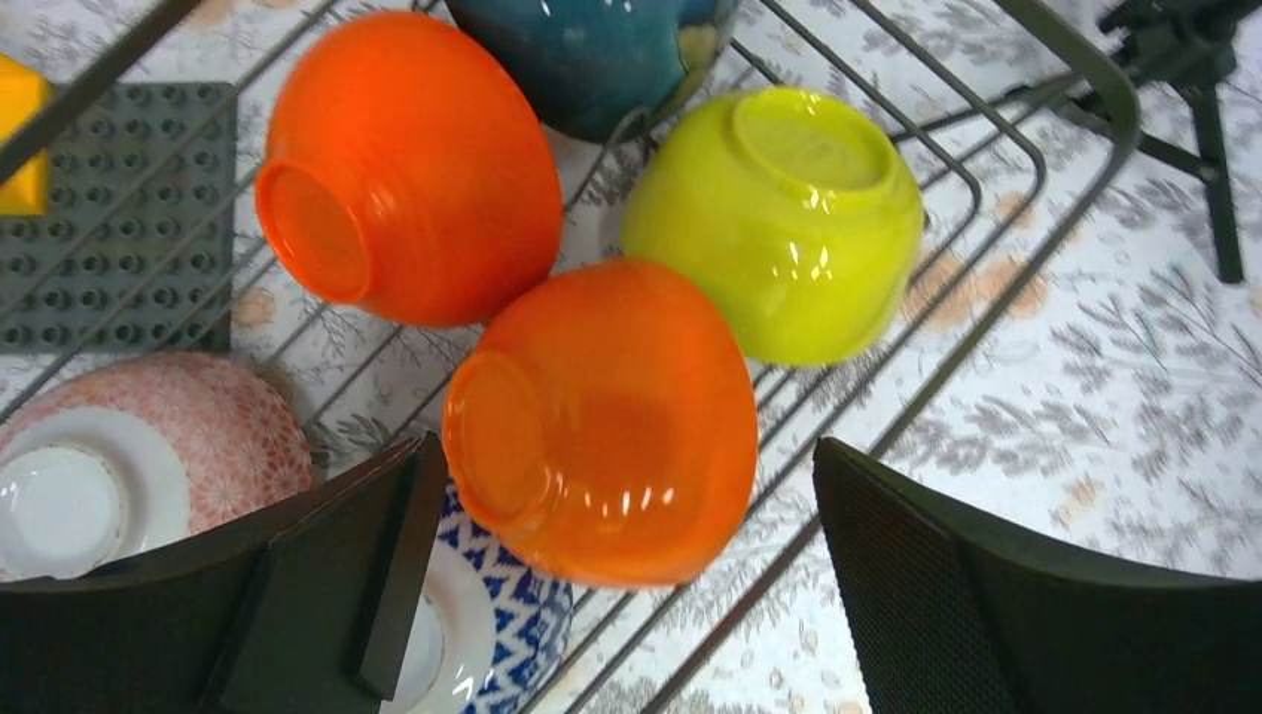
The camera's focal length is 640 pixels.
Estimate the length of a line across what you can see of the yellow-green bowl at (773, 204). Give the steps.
Physical size ≈ 9.8 cm
Edges: (677, 128), (895, 310)
Size in the image = sqrt((895 - 677)^2 + (310 - 128)^2) = 284 px
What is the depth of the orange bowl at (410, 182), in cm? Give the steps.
Physical size ≈ 9.3 cm
Edges: (270, 126), (561, 213)
Size in the image = sqrt((561 - 270)^2 + (213 - 126)^2) = 304 px
Distance = focal length * physical size / size in the image = 640 * 9.3 / 304 = 19.6 cm
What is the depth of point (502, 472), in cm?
19.0
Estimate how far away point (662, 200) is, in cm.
21.6
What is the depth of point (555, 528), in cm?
18.2
